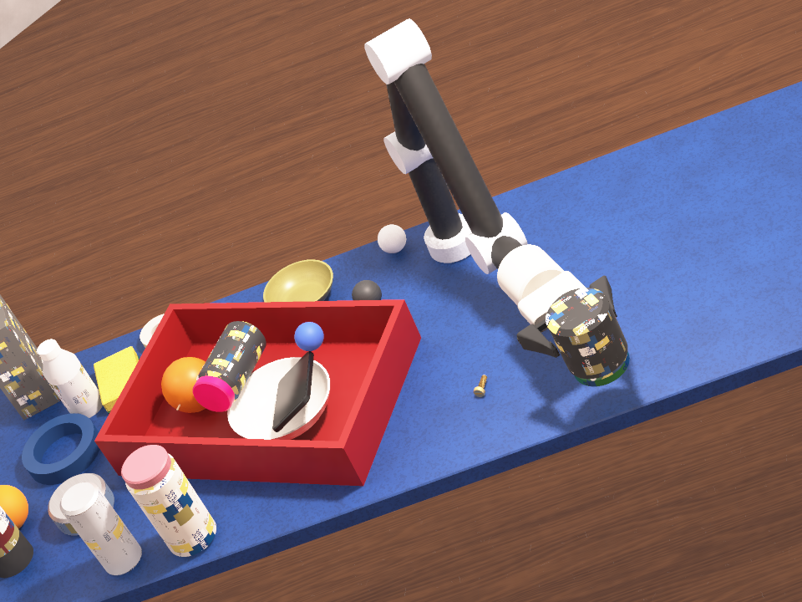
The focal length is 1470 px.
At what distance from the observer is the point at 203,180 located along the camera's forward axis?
390.8 centimetres

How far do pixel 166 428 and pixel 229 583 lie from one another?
864 millimetres

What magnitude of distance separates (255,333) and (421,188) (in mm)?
307

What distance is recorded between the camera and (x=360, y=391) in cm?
189.1

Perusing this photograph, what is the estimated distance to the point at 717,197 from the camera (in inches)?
80.79

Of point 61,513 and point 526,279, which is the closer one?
point 526,279

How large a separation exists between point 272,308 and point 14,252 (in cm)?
206.9

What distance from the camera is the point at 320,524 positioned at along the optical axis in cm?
185.9

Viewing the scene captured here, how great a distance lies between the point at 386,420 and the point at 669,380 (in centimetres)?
37.3

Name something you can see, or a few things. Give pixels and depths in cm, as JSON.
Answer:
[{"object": "jar", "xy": [168, 500], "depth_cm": 181.1}, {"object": "sponge", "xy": [114, 374], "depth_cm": 216.0}]

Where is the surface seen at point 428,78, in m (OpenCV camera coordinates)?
(0.035, -0.278, 1.841)

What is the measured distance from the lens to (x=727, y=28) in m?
3.639

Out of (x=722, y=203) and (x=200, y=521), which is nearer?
(x=200, y=521)

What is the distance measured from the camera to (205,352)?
7.106 ft

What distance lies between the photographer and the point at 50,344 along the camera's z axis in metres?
2.090

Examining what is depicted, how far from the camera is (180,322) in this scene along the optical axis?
2.162m

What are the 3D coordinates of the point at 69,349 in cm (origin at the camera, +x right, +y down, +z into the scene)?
(-80.1, 11.6, 356.3)

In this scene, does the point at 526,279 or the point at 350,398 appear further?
the point at 350,398
